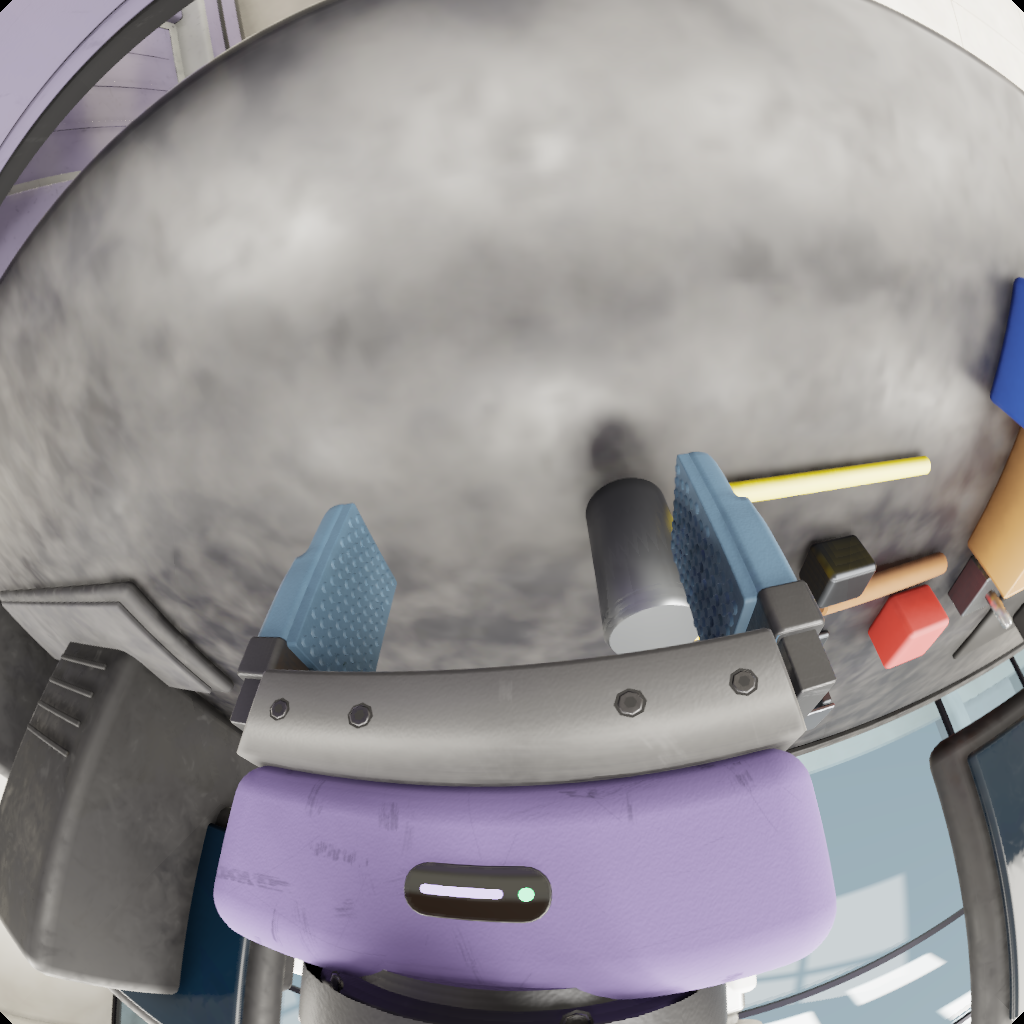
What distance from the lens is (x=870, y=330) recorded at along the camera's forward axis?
147mm

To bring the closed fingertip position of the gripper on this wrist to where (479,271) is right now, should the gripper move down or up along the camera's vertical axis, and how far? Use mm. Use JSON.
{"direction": "up", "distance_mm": 97}

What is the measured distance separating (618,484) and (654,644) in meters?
0.080

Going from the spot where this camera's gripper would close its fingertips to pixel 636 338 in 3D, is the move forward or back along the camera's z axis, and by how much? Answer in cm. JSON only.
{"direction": "forward", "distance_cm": 3.3}

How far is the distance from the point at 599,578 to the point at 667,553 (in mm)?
32

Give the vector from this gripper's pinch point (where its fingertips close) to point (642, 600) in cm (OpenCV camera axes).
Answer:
(4.7, 2.9, 2.3)

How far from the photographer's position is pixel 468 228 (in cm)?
13.7

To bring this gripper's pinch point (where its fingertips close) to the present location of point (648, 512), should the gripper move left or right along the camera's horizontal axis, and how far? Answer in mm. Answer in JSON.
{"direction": "right", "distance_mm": 60}

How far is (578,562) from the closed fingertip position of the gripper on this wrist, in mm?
126

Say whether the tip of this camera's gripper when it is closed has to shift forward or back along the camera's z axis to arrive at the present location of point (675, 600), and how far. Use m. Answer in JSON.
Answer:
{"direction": "forward", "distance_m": 0.021}

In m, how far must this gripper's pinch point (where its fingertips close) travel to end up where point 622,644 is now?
0.076

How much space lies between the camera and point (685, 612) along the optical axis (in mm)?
155

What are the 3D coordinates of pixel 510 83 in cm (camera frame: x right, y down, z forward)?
(-0.1, -15.1, 9.8)

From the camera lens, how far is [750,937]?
0.088ft

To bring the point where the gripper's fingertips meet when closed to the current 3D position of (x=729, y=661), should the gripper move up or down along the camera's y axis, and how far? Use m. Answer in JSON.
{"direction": "down", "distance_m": 0.019}

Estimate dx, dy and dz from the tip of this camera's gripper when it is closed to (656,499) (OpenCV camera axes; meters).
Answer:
(0.067, -0.010, 0.068)

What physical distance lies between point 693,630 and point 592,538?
6.6 centimetres

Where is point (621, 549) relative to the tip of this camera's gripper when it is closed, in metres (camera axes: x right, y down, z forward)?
(0.044, 0.011, 0.047)

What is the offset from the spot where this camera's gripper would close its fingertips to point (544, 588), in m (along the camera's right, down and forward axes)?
(0.018, 0.043, 0.134)

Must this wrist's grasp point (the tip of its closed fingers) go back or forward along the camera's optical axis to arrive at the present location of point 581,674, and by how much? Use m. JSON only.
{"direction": "back", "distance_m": 0.069}
